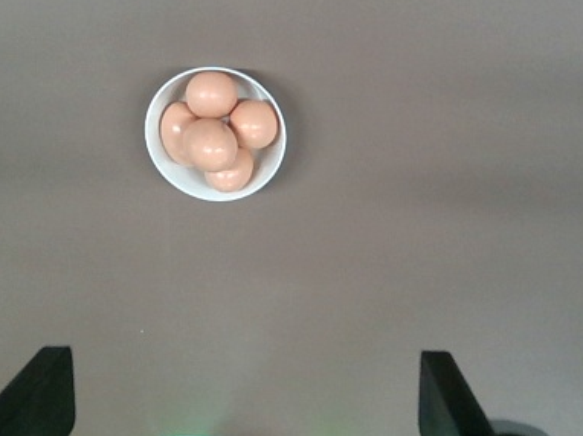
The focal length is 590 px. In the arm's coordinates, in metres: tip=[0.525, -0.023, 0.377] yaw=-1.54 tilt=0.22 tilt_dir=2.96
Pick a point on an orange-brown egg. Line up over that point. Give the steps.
Orange-brown egg: at (211, 145)
Spot straight below the gripper: (294, 75)
Offset right in the picture: about -0.064 m
Offset up in the picture: about -0.043 m
Picture right, in the arm's axes = (cos(yaw), sin(yaw)) = (cos(-1.54), sin(-1.54)) = (0.031, -1.000)
Picture up, in the arm's axes = (-sin(yaw), cos(yaw)) = (1.000, 0.031)
Move = offset right * picture right + offset up * picture up = -0.064 * (0.031, -1.000) + (-0.043) * (1.000, 0.031) = (-0.045, 0.063) m
Goal = tip + move = (0.525, -0.023) + (-0.045, 0.063) = (0.480, 0.040) m
Distance to move = sqrt((-0.045)^2 + 0.063^2) = 0.077 m
Lined up before the move (within 0.02 m)? 0.077 >= 0.02, so no
